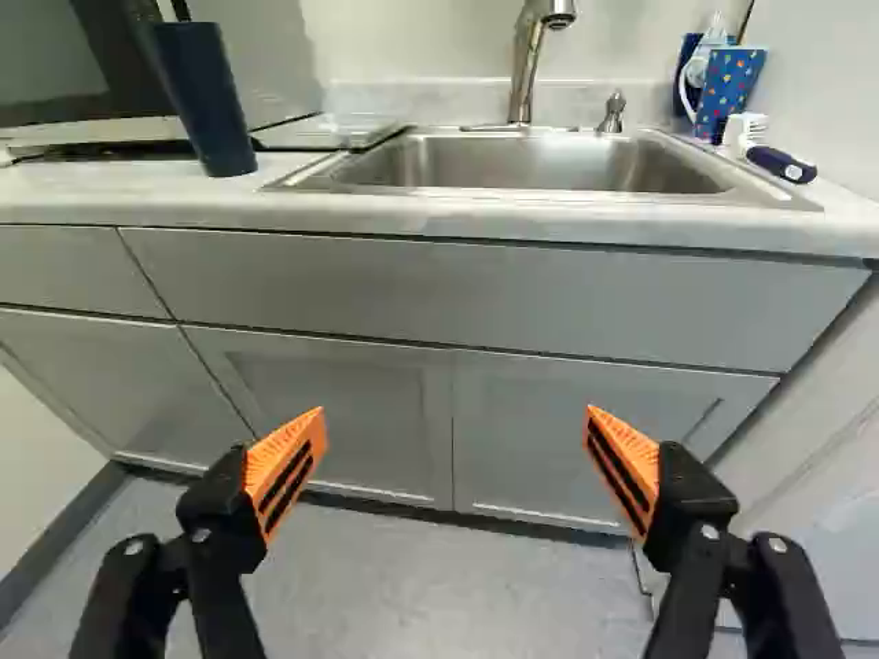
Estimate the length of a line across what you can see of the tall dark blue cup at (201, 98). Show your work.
Physical size: about 7.2 cm
Endpoints: (174, 107), (233, 89)
Apparent size = sqrt((233 - 174)^2 + (107 - 89)^2) = 62 px
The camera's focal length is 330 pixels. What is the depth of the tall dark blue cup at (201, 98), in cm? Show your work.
Depth = focal length * physical size / apparent size = 330 * 7.2 / 62 = 38.3 cm
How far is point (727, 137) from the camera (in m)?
0.543
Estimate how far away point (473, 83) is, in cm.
72.0
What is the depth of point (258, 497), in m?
0.119
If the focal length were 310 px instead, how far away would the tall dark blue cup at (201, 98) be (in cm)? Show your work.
Depth = focal length * physical size / apparent size = 310 * 7.2 / 62 = 36.0 cm
